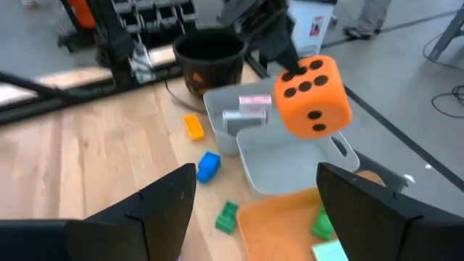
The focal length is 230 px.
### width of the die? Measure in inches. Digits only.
3.2

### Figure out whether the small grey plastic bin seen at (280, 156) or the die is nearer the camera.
die

